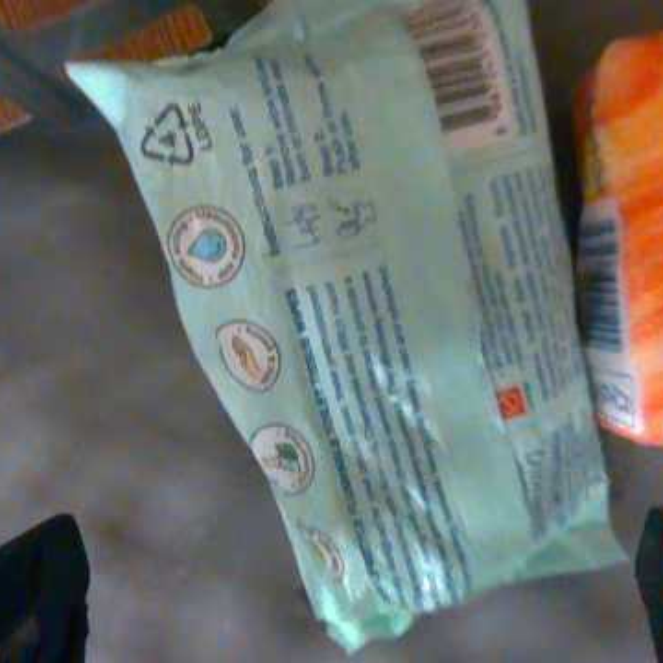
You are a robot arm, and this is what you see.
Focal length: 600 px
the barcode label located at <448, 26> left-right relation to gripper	right
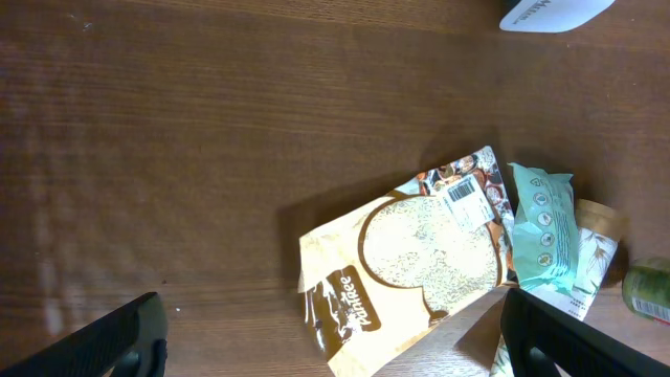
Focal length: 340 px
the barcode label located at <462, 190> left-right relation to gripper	right
